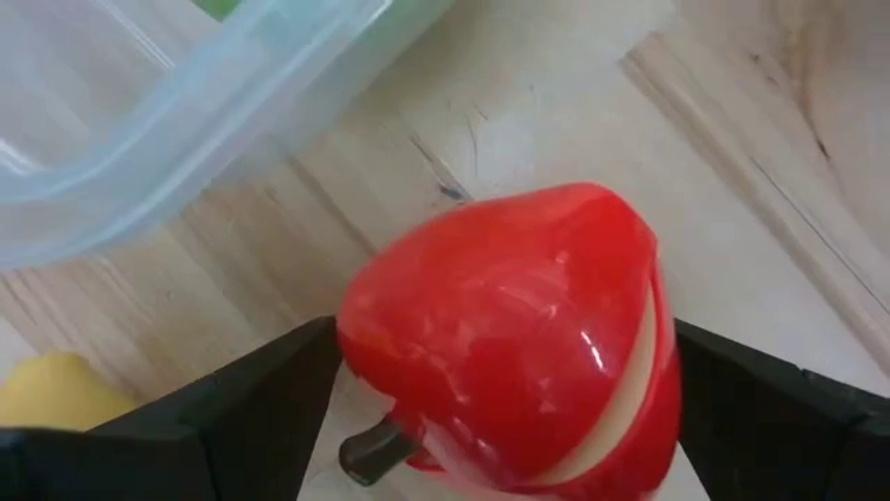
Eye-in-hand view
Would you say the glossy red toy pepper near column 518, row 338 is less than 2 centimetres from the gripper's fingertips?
Nope.

